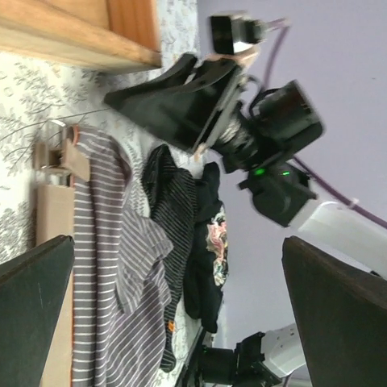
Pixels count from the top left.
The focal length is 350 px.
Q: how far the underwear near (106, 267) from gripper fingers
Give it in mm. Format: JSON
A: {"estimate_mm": 162}
